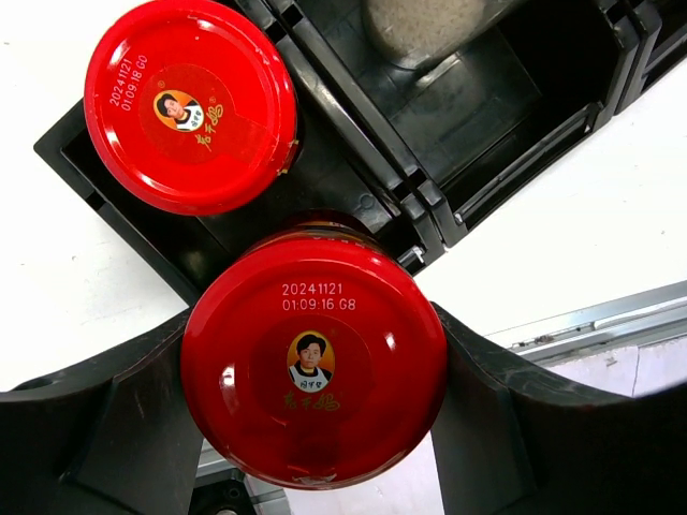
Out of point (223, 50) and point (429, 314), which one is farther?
point (223, 50)

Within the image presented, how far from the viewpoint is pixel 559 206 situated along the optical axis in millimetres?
285

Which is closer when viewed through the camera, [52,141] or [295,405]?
[295,405]

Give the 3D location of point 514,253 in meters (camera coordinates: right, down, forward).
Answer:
(0.124, -0.005, 0.292)

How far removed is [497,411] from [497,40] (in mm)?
253

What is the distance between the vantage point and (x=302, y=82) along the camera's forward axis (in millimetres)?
186

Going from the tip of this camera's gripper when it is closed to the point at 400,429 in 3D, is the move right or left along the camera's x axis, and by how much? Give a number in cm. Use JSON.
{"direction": "right", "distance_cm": 2.2}

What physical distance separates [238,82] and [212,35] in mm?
15

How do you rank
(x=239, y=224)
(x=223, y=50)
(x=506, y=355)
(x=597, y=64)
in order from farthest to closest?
(x=239, y=224), (x=597, y=64), (x=223, y=50), (x=506, y=355)

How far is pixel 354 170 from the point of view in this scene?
0.267 metres

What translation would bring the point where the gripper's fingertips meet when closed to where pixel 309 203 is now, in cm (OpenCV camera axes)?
(-1.1, -5.5, 12.4)

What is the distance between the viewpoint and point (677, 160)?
28.1 cm

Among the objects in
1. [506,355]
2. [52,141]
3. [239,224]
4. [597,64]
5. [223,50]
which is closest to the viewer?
[506,355]

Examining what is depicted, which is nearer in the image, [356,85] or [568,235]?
[356,85]

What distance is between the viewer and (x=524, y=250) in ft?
0.957

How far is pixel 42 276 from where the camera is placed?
279 mm

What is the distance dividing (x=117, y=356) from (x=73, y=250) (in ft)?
0.736

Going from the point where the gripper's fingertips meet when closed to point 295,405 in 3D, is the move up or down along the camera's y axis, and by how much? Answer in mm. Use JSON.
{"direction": "down", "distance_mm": 18}

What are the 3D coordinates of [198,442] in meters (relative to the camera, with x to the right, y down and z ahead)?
(-0.040, 0.052, 0.121)

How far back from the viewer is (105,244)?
0.276m

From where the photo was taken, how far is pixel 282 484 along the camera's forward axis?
4.19 inches

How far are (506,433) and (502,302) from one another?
248 millimetres

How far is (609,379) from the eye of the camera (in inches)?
12.46

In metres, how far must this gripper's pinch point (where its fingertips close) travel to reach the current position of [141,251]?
0.103

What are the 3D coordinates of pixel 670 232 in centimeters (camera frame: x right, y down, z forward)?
(23.5, -2.1, 29.3)

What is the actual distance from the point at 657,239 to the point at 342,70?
25.8 centimetres

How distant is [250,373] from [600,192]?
28.1 cm
